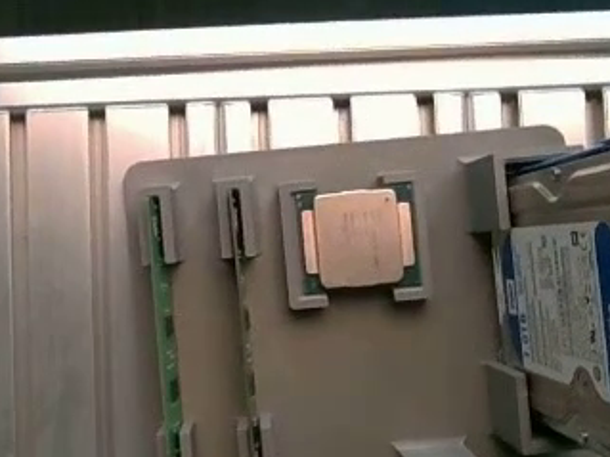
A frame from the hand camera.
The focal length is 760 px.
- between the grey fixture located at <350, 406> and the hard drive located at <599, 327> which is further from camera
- The grey fixture is more distant.
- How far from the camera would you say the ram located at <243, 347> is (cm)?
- Estimated at 35.0 centimeters.
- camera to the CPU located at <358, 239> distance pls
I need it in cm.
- Close to 34.8 centimeters.
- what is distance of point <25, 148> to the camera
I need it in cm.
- Roughly 36.0 centimeters from the viewpoint.
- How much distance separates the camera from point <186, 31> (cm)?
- About 36.7 centimeters.
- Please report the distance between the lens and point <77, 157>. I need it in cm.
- 36.0 centimeters, roughly.
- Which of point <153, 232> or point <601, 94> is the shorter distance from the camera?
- Point <153, 232> is the nearer one.
